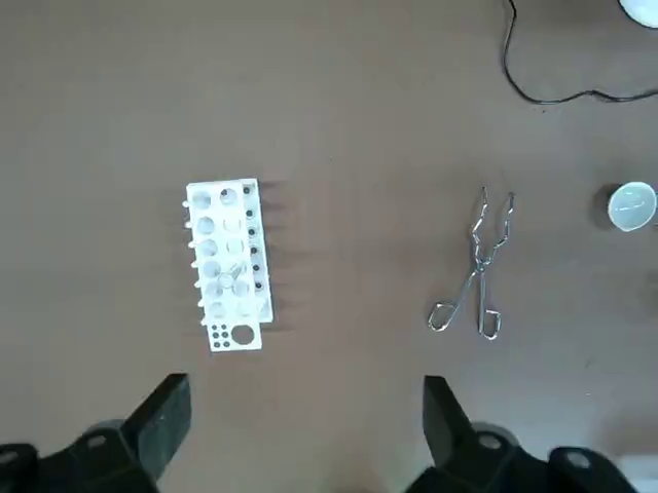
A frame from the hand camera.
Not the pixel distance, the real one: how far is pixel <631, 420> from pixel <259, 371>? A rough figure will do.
62 centimetres

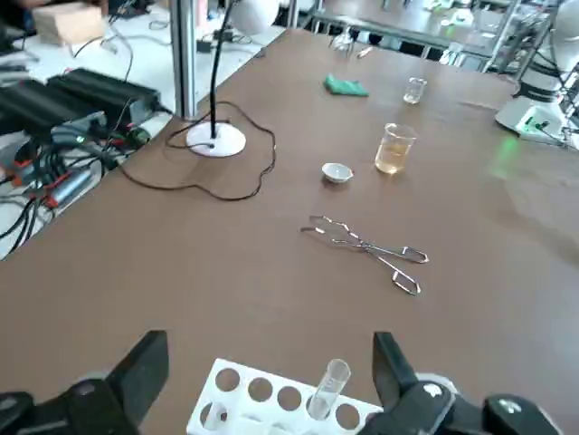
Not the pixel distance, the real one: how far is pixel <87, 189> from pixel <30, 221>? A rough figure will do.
11 centimetres

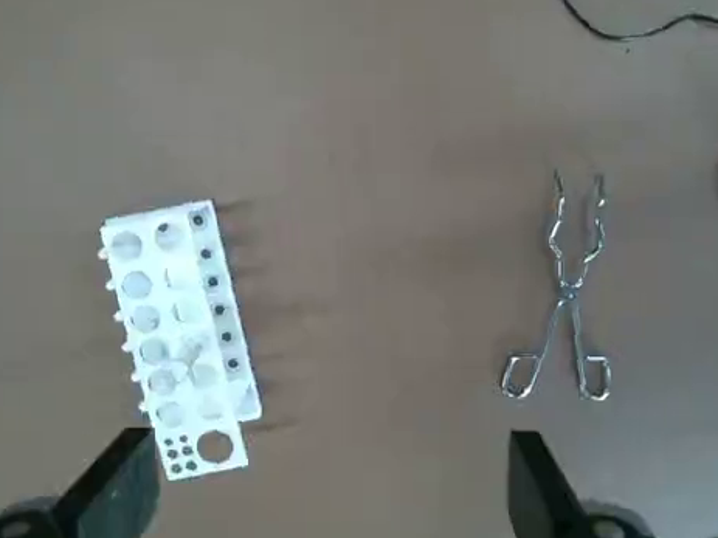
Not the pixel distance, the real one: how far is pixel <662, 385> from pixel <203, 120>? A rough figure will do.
53 centimetres

